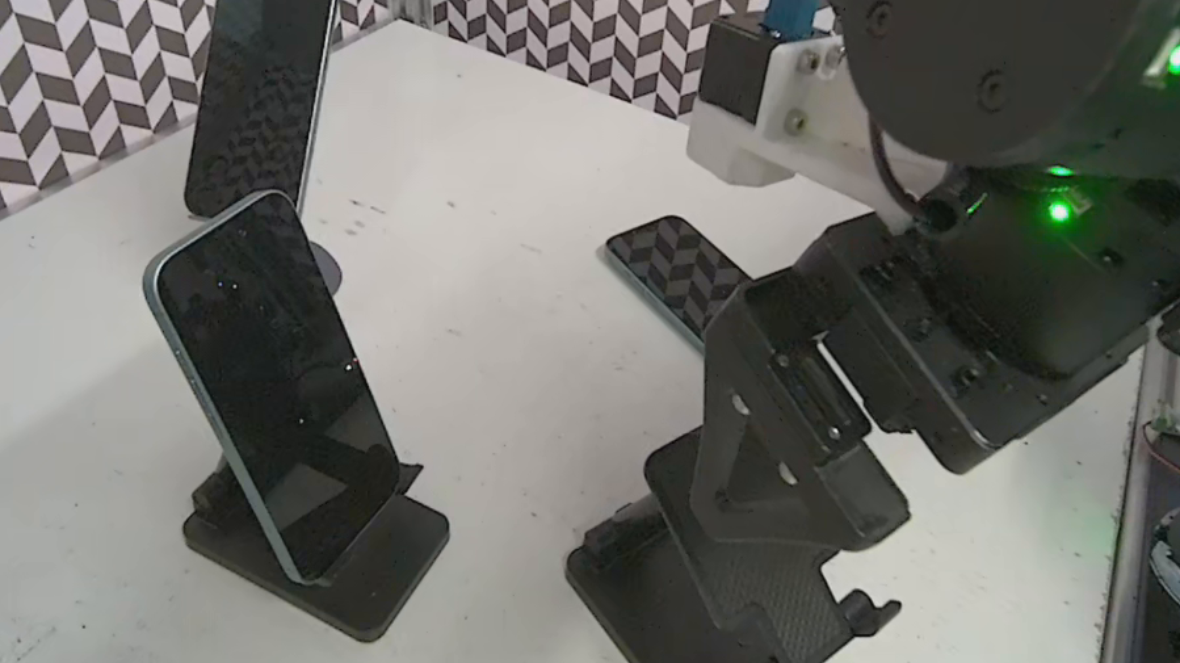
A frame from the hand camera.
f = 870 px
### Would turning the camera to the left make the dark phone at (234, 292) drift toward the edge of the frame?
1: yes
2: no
2

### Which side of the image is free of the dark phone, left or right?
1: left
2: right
2

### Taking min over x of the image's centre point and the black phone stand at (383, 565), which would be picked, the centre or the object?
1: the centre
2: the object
2

